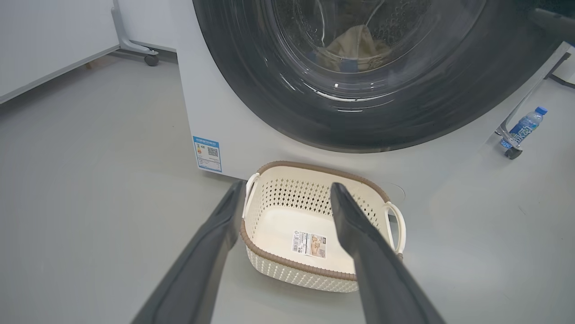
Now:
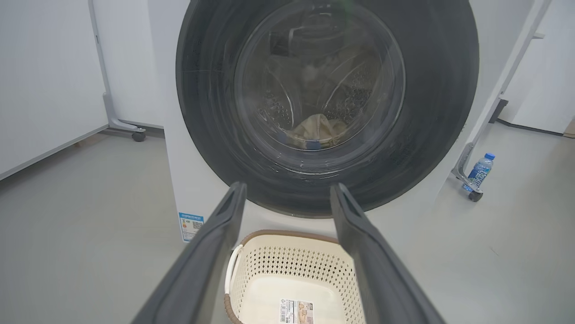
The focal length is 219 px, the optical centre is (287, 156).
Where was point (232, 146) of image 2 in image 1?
[252, 56]
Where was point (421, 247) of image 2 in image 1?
[445, 198]
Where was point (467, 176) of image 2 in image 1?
[508, 131]
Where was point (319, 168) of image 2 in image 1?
[354, 95]
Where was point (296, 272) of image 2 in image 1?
[312, 207]
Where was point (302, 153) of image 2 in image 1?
[335, 75]
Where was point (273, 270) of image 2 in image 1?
[288, 203]
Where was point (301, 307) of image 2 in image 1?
[314, 240]
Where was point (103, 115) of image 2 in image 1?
[113, 34]
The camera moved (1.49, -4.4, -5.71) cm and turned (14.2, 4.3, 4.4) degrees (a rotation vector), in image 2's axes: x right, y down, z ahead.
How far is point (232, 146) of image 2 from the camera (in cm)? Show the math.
Same point in image 1: (252, 56)
Lens distortion: small
With the camera's turn undone = (252, 56) rotated by (-14.2, -4.3, -4.4) degrees = (233, 118)
Disparity in y = 118 - 146 = -28 px
Pixels from centre = 118 - 156 = -38 px
Depth = (focal length * move down - pixels from centre * move ahead) / disparity = (219 * (-4.4) - (-38) * (-5.71)) / (-28) = (-963.6 - 216.98) / (-28) = -1180.58 / (-28) = 42.2 cm
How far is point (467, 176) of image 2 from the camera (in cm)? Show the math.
Same point in image 1: (508, 131)
Lens distortion: too large to triangulate
Depth by eye: about 110.9 cm
